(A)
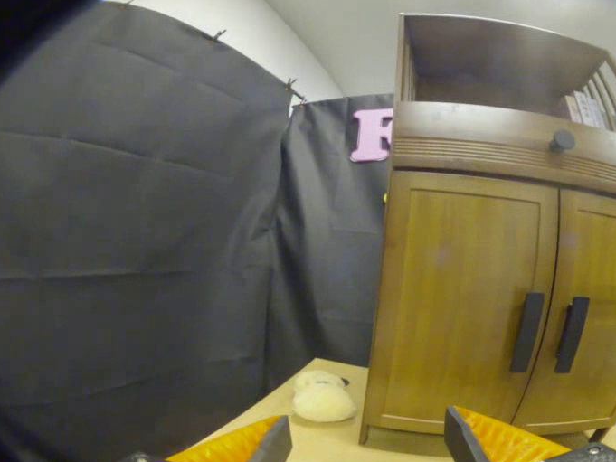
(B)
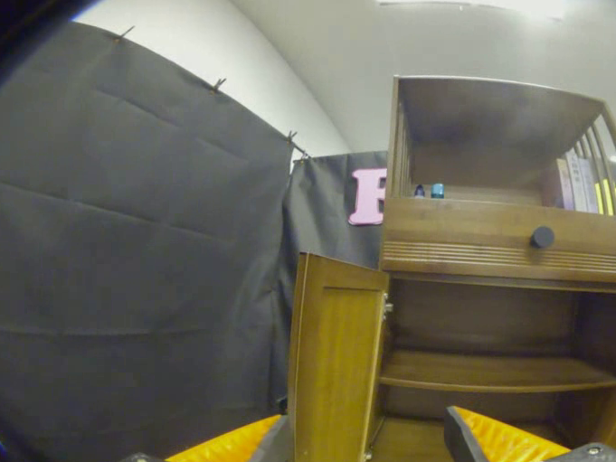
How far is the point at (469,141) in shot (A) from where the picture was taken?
356 millimeters.
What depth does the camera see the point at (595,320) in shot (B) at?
377 millimeters.
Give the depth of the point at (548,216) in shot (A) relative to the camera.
309 millimeters.
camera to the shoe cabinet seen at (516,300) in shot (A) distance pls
318 millimeters.
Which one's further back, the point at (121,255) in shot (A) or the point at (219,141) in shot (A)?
The point at (219,141) in shot (A).
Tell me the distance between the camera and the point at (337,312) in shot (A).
1082 millimeters.
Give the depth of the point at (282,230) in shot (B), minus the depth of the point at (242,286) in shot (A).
223 millimeters.
